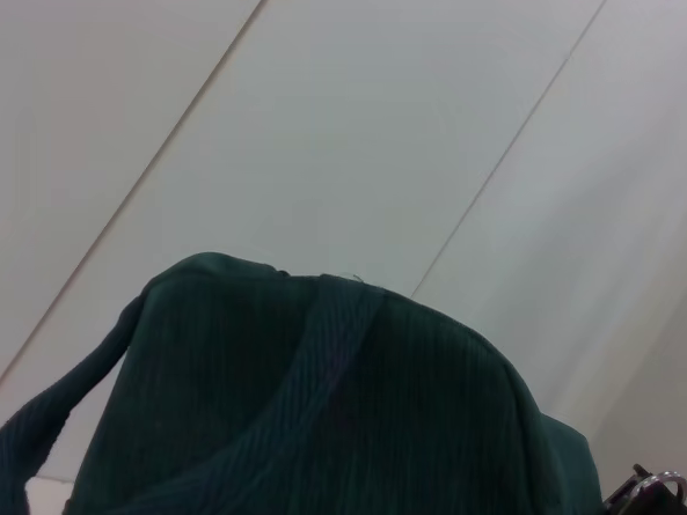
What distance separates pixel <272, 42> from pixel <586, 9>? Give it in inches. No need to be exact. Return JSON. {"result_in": 16}
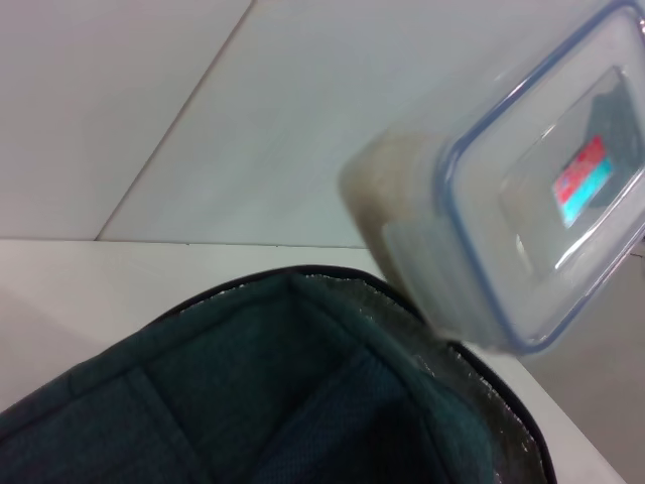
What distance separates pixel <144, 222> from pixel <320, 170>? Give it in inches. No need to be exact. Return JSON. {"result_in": 7}
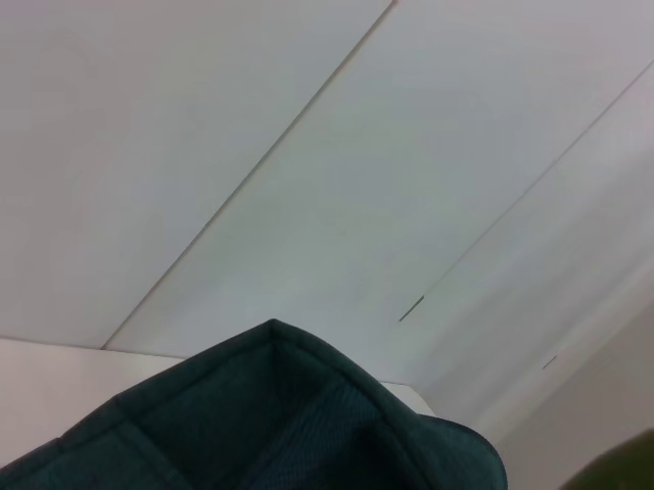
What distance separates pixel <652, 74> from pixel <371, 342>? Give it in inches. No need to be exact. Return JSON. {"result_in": 17}
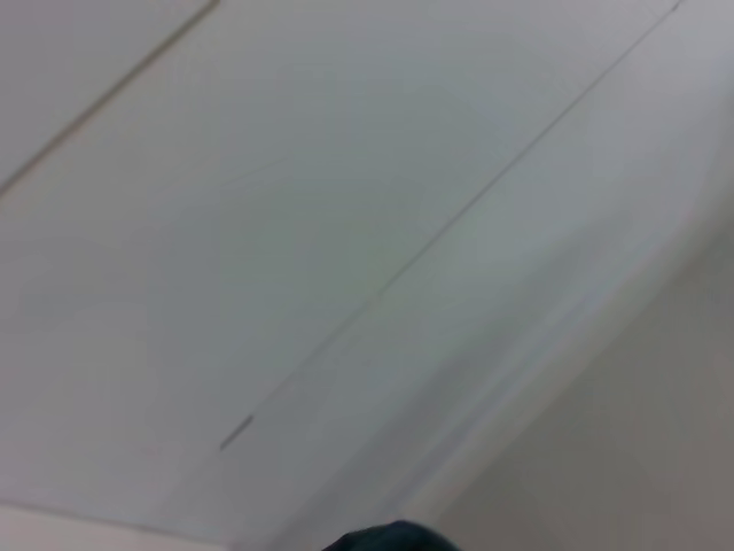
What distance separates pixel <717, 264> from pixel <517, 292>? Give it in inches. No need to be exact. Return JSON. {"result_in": 34}
